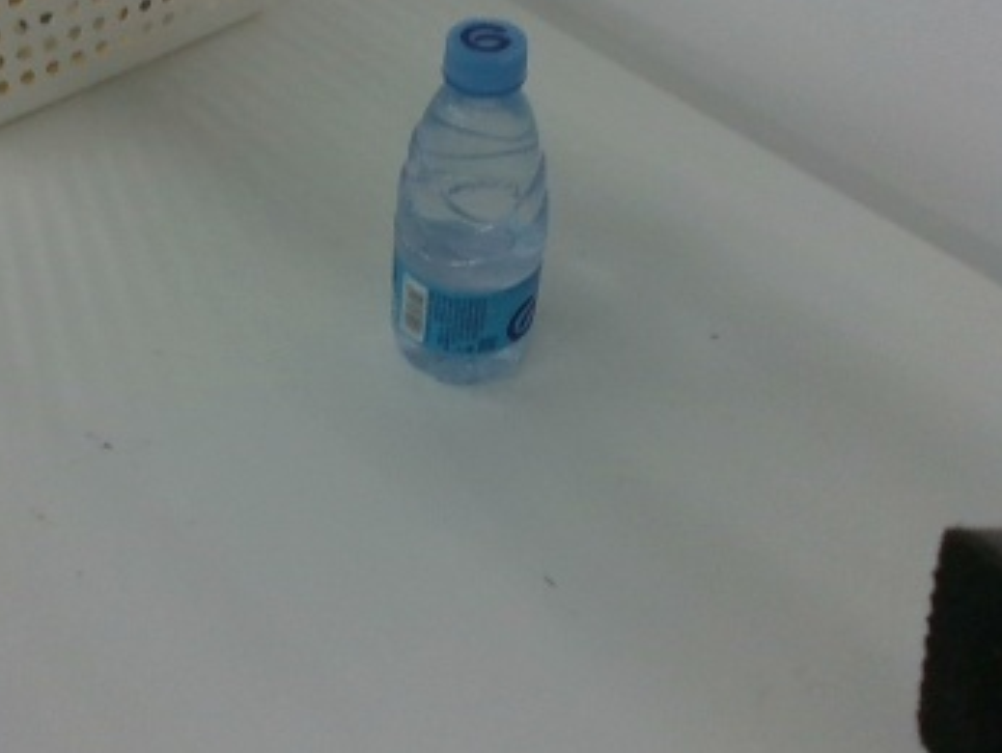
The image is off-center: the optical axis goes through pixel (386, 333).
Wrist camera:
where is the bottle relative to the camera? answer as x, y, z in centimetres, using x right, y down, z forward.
(3.5, -6.1, 51.6)
